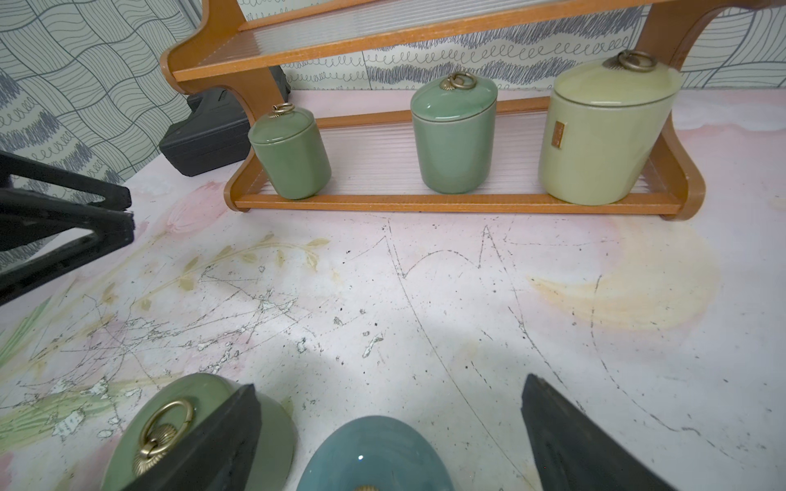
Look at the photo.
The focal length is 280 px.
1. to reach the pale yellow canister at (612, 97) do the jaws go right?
yep
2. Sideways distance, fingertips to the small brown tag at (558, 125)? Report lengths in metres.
0.13 m to the right
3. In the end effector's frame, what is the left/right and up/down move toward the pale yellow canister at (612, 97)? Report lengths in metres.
0.15 m to the right / 0.08 m up
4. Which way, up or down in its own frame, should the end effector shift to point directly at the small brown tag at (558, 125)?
up
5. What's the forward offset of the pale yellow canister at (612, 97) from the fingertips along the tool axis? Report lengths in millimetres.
151 mm
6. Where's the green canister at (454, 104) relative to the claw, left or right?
right
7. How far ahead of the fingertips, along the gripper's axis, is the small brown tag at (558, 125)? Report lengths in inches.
7 in
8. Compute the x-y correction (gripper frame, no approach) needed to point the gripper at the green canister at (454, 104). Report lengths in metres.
0.05 m to the right / 0.08 m up
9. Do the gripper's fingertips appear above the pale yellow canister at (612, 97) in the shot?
nope
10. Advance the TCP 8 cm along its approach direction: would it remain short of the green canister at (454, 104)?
yep
